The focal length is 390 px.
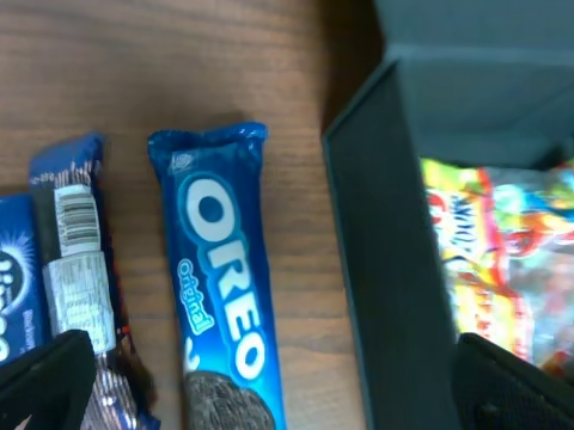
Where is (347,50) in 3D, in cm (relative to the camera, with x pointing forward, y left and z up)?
(25.6, -3.9, 10.8)

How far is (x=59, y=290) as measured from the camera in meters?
0.15

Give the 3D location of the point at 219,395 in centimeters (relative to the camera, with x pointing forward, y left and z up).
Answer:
(15.1, 2.7, -7.1)

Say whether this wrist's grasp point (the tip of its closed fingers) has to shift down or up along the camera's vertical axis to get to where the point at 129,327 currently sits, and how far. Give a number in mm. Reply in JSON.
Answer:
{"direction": "down", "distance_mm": 20}

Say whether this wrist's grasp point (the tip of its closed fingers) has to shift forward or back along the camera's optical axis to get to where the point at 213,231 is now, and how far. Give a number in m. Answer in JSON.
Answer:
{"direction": "forward", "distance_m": 0.072}

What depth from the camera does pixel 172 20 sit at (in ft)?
0.74

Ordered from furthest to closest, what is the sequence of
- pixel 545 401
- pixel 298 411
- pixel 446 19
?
pixel 298 411
pixel 446 19
pixel 545 401

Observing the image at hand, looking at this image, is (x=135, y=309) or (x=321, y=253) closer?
(x=135, y=309)

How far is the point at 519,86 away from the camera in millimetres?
201

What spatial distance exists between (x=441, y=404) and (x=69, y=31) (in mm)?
256

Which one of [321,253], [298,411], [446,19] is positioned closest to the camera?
[446,19]

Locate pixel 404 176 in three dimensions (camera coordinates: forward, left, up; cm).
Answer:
(16.3, -4.8, 1.6)

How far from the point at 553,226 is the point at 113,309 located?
9.64 inches

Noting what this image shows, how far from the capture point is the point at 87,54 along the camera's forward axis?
0.682ft

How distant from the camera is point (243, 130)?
0.19 metres

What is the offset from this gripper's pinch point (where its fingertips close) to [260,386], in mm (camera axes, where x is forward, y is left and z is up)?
(60, 6, -35)

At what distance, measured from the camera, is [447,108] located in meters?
0.21

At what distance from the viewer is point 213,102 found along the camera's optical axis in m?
0.22

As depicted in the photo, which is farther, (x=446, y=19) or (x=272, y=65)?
(x=272, y=65)

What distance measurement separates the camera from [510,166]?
0.27 m

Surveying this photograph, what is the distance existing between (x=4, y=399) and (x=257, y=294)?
0.11 m

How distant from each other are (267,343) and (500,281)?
14.3cm

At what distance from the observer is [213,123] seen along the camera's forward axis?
0.22 metres

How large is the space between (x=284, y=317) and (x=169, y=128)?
120 millimetres

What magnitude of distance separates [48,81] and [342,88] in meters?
0.17

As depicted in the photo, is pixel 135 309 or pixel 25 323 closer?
pixel 25 323

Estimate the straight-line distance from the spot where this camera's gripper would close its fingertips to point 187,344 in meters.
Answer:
0.07
